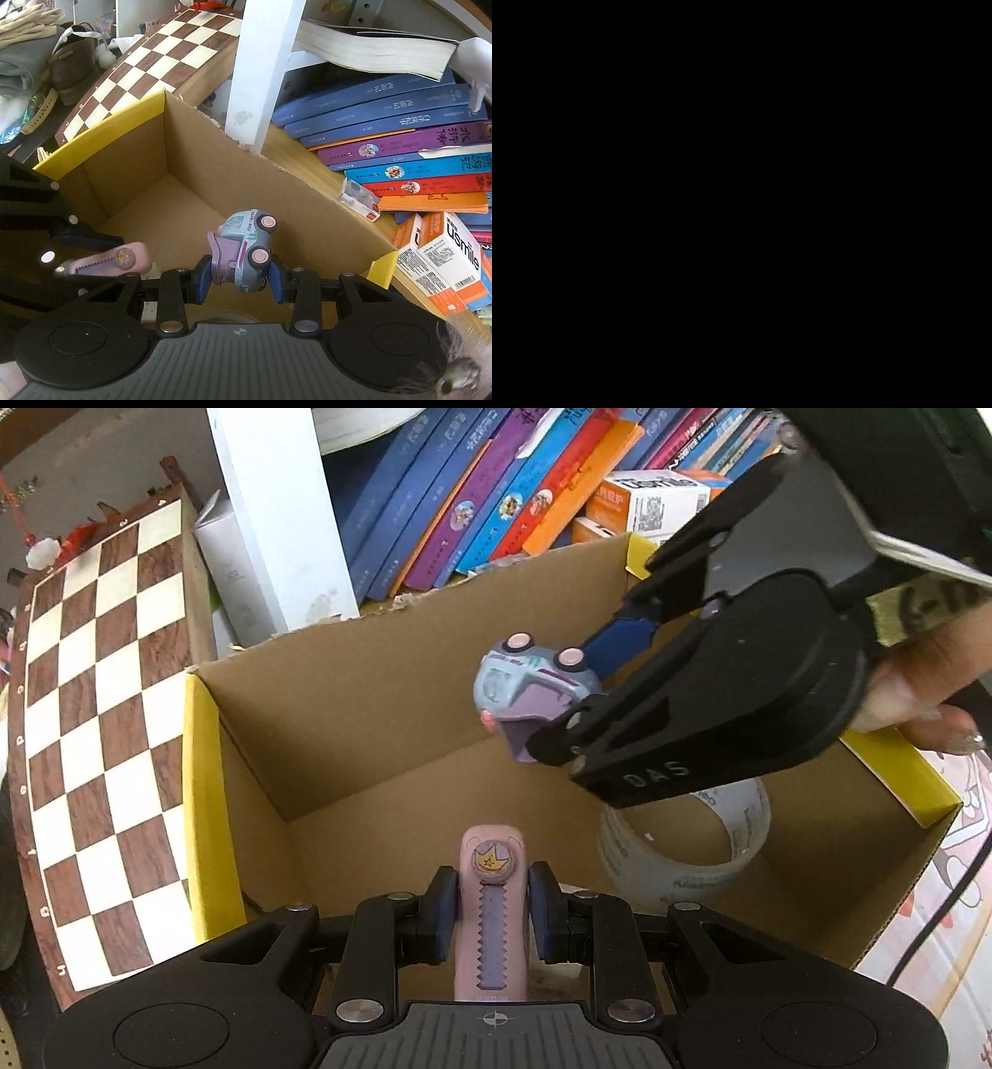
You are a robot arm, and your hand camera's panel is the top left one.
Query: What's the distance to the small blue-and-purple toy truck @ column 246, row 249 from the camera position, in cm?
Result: 13.7 cm
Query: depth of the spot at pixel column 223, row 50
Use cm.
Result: 20.6 cm
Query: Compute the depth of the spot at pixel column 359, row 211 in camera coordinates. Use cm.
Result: 23.7 cm
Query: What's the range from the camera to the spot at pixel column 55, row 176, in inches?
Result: 5.4 in
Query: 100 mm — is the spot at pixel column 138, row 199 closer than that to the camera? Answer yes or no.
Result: no
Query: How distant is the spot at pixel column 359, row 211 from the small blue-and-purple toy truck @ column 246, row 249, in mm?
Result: 168 mm
